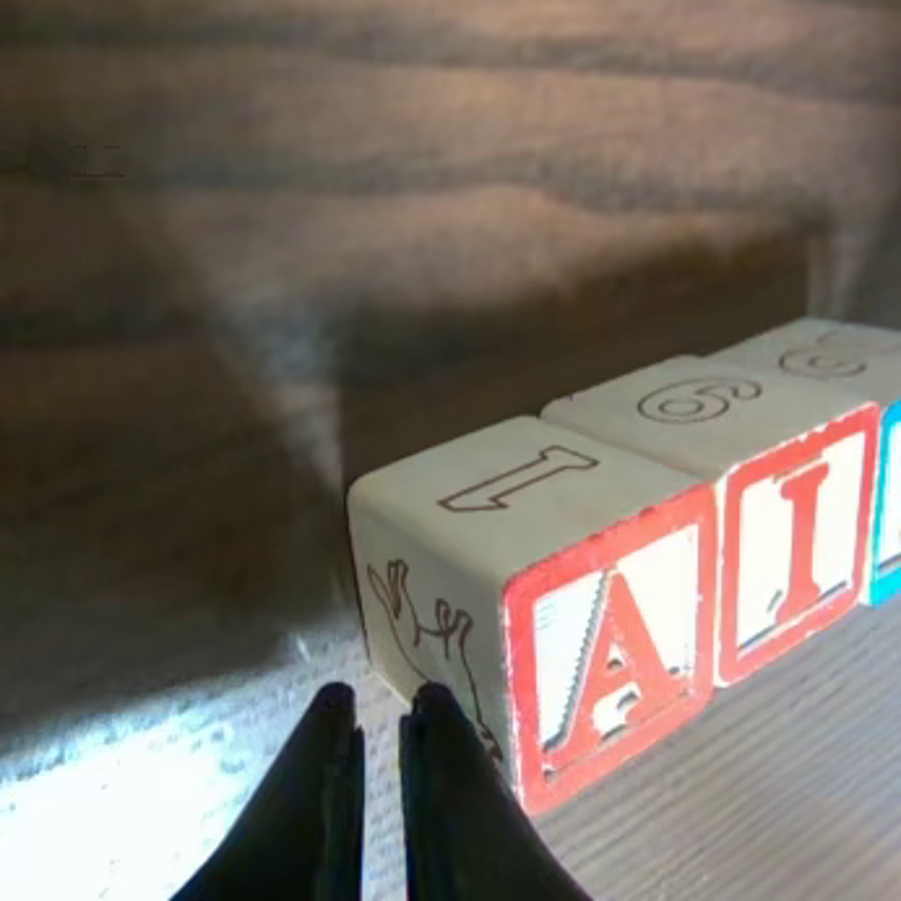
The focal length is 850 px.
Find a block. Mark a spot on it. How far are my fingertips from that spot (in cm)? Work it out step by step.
Where the fingertips would meet: pixel (367, 733), depth ≈ 9.5 cm
Block: pixel (535, 537), depth ≈ 8.2 cm
Forward = object depth - fingertip depth = 8.2 - 9.5 = -1.3 cm
Right of the fingertips ≈ 1.6 cm
Down from the fingertips ≈ -2.4 cm
Straight-line distance = sqrt(forward^2 + right^2 + down^2) = sqrt((-1.3)^2 + 1.6^2 + (-2.4)^2) = 3.2 cm
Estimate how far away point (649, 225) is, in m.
0.12
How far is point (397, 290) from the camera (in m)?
0.10
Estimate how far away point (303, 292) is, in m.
0.09
